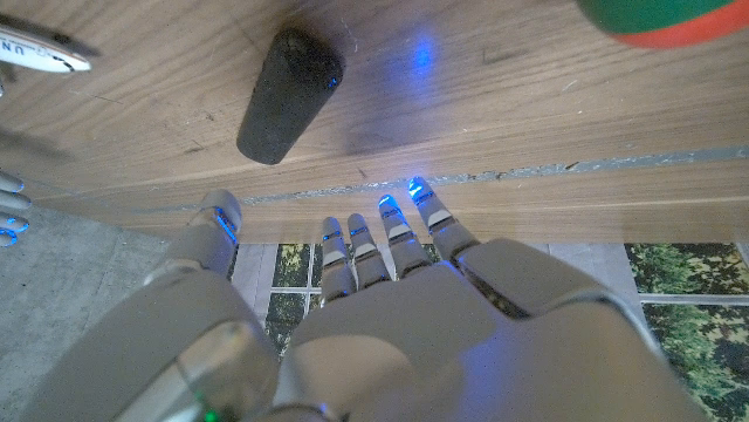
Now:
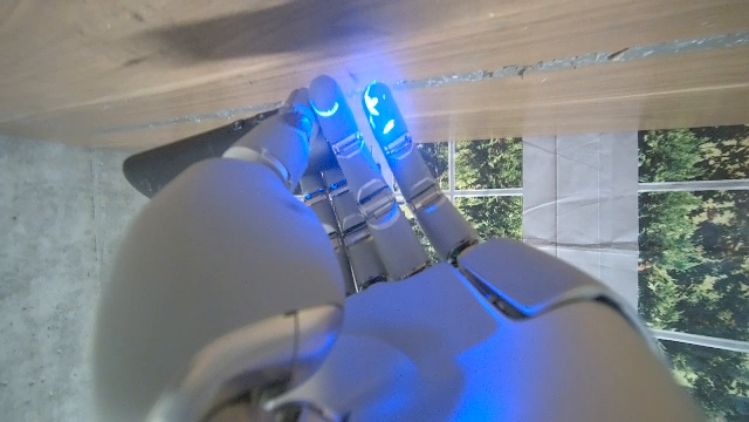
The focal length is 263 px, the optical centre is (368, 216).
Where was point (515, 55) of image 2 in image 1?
[491, 162]
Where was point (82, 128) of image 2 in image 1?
[124, 207]
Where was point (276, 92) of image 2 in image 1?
[298, 183]
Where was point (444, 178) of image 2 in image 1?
hidden
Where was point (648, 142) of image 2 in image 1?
[637, 254]
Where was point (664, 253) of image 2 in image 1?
[690, 375]
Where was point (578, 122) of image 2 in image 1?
[564, 230]
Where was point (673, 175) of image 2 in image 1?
[670, 287]
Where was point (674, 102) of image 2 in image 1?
[643, 215]
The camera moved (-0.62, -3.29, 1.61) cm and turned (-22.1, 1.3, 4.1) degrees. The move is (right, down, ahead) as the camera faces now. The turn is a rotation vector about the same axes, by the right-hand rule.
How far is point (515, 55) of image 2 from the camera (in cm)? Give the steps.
In image 1: (491, 162)
Lens distortion: small, but non-square pixels can throw off triangulation
Depth ≈ 19.1 cm
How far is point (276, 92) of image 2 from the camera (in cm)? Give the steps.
In image 1: (298, 183)
Lens distortion: small, but non-square pixels can throw off triangulation
Depth ≈ 27.0 cm
